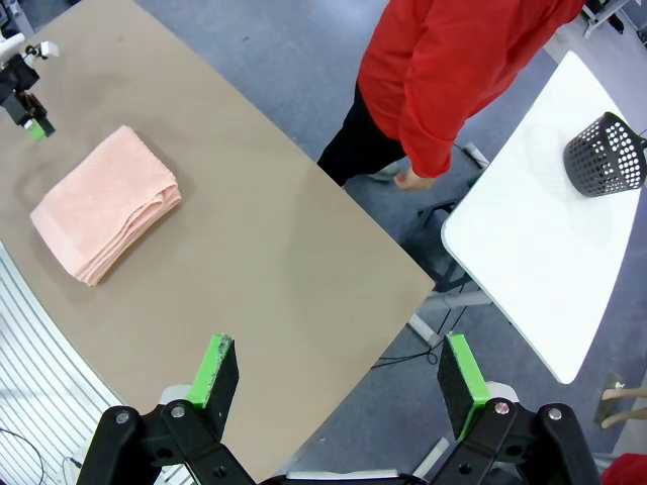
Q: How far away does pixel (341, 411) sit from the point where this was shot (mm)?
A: About 1545 millimetres.
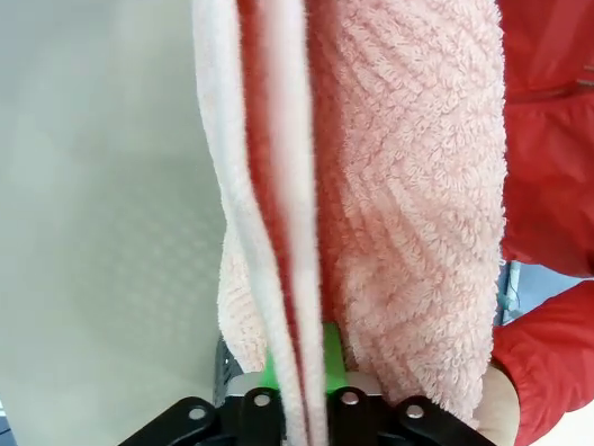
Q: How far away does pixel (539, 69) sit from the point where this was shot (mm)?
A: About 308 millimetres.
